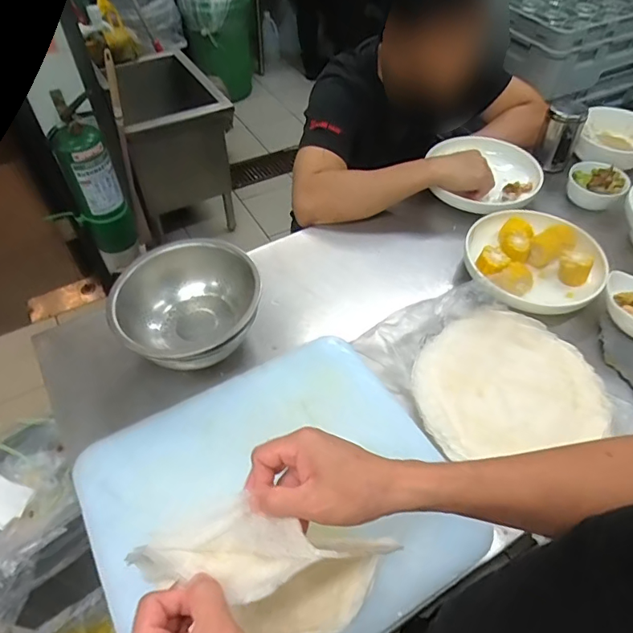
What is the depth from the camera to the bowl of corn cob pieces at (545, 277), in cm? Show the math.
Edge pixels: (463, 261), (608, 261)
Physical size parallel to the image plane ≈ 24.0 cm
Size in pixels = 608 − 463 = 145 px
Focal length ≈ 480 px
Distance = focal length × physical size / size in pixels = 480 × 24.0 / 145 = 79.4 cm
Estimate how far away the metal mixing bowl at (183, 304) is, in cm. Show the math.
Edge pixels: (106, 304), (258, 304)
Physical size parallel to the image plane ≈ 21.4 cm
Size in pixels = 258 − 106 = 152 px
Distance = focal length × physical size / size in pixels = 480 × 21.4 / 152 = 67.6 cm
